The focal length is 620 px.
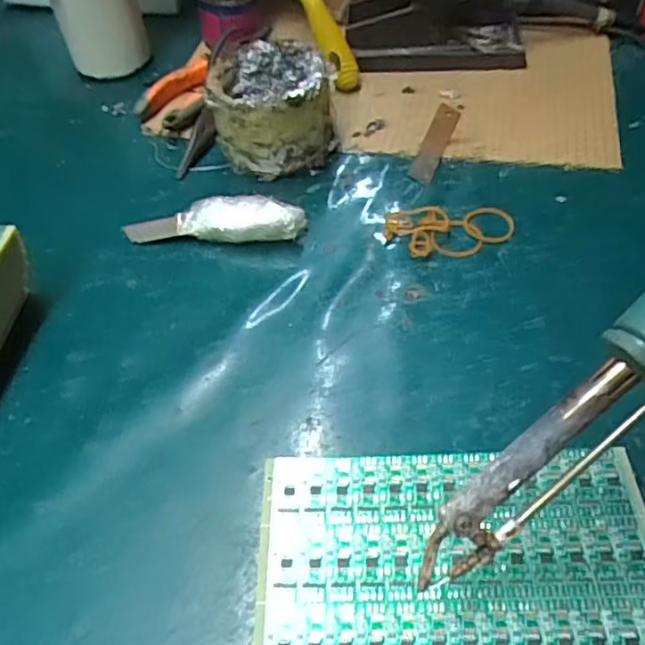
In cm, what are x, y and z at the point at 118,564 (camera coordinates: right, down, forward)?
(-8.9, 10.6, 27.0)

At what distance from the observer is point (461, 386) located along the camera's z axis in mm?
318

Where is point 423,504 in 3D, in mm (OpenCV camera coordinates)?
(45, 81, 274)

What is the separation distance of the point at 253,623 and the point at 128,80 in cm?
46.9

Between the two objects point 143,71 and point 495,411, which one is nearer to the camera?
point 495,411

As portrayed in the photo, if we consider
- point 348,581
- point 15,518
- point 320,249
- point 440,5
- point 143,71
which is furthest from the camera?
point 143,71

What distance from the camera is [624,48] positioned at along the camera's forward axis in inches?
21.63

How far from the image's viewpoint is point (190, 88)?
0.517m

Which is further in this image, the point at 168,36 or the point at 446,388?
the point at 168,36

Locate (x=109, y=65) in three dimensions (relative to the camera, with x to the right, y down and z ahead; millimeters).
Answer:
(-185, -223, 537)

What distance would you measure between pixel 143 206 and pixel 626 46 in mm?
443

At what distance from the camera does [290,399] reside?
0.321 metres

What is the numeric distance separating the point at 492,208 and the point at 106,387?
262mm

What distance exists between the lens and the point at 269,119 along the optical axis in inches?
15.92

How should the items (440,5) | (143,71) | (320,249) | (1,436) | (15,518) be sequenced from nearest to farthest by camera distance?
(15,518), (1,436), (320,249), (440,5), (143,71)

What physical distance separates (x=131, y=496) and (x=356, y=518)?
0.350ft

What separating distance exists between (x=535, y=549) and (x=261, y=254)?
0.231 metres

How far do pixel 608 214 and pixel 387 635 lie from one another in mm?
294

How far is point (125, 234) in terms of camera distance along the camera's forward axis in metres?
0.410

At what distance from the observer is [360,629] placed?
244 mm

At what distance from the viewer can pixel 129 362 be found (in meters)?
0.343

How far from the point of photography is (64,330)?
365 mm

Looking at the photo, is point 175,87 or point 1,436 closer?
point 1,436
